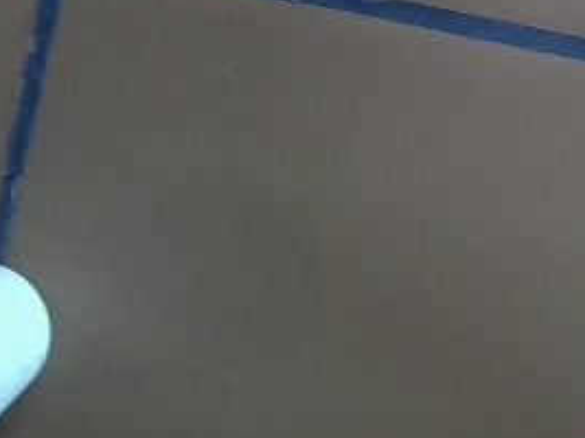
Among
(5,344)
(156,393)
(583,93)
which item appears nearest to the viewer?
(5,344)

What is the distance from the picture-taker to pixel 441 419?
419mm

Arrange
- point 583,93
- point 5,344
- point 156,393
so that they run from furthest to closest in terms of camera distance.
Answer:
point 156,393 → point 583,93 → point 5,344

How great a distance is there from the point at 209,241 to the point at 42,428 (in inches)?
4.04

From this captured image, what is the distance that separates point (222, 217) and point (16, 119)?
0.095 meters

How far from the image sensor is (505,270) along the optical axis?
0.412 meters

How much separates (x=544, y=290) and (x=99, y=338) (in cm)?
18.4

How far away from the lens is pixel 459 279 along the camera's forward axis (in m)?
0.415

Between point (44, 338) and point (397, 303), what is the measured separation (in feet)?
0.462

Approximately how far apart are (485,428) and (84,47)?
229 millimetres

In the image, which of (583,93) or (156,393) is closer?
(583,93)

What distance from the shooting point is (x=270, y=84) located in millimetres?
422

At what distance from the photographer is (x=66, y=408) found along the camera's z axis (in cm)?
44.1

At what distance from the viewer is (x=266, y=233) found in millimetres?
425

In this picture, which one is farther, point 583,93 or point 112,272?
point 112,272

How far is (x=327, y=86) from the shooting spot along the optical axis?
1.373 ft

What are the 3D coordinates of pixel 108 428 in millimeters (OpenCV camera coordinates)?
(-74, 85, 439)

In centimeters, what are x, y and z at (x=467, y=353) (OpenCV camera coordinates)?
(7.2, 5.6, 41.6)

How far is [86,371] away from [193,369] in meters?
0.044

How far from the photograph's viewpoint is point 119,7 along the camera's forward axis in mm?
430

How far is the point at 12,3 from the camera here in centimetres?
43.6

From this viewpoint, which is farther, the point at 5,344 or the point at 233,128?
the point at 233,128

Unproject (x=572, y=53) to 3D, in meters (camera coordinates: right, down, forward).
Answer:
(0.115, -0.068, 0.403)
